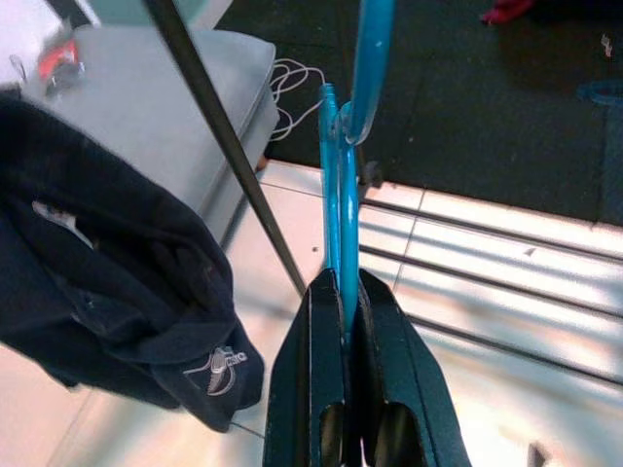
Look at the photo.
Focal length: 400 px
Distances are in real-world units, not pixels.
Find the distance between the spot at (x=557, y=361) and the spot at (x=333, y=405). No need to be exact. Reply in plain English.
The distance of the spot at (x=557, y=361) from the spot at (x=333, y=405) is about 84 centimeters.

depth of the spot at (x=572, y=263)
No need to be exact. Reply in plain English.
Relative to the camera, the spot at (x=572, y=263) sits at a depth of 83 centimeters.

Tell me which of the spot at (x=557, y=361) and the spot at (x=402, y=259) sits nearer to the lens. Reply in plain English.
Between the spot at (x=557, y=361) and the spot at (x=402, y=259), the one that comes first in depth is the spot at (x=557, y=361).

In this picture, how far from the camera is the spot at (x=566, y=252)? No need to be exact. Reply in plain English.
The image puts the spot at (x=566, y=252) at a depth of 84 centimeters.

Distance from camera to the spot at (x=333, y=405): does it exceed 4 centimeters? Answer yes or no.
yes

Tell me if the spot at (x=385, y=335) is farther away than the spot at (x=266, y=102). Answer yes or no.
no

